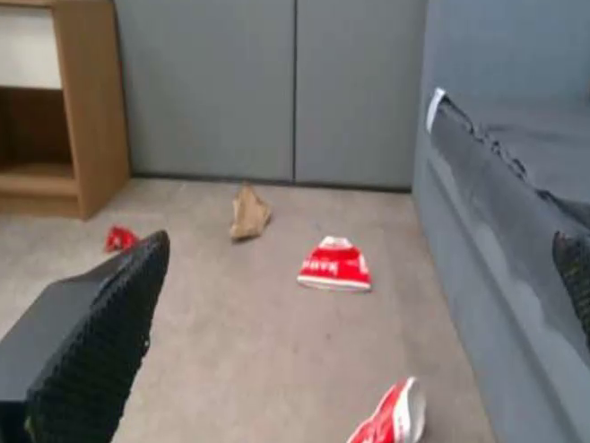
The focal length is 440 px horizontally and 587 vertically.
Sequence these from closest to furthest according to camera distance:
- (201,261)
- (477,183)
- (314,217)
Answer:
(477,183), (201,261), (314,217)

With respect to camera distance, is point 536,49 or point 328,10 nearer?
point 536,49

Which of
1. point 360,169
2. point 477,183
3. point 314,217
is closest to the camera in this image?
point 477,183

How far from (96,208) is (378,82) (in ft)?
3.07

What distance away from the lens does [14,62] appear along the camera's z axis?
46.60 inches

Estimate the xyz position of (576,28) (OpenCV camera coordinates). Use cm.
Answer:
(78.1, -40.4, 118.0)

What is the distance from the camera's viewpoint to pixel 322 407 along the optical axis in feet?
2.35

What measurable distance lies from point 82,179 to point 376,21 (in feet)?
3.13

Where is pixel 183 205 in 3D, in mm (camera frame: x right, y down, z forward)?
(-340, -40, 1384)

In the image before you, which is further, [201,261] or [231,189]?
[231,189]

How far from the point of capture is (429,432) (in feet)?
2.20

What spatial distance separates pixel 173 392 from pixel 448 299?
59.0cm

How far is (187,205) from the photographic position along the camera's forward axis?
1385mm

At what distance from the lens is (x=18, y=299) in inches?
38.75

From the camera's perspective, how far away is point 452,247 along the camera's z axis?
0.93 metres

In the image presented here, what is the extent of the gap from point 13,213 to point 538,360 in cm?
138.4

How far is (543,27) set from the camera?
1189mm

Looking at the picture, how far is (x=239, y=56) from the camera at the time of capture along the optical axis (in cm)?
147.6

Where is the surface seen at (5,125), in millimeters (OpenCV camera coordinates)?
(-961, -242, 1535)

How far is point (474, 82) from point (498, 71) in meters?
0.07

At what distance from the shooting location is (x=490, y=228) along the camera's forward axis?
710 mm

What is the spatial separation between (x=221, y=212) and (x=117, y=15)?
0.60m

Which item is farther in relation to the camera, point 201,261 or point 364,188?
point 364,188
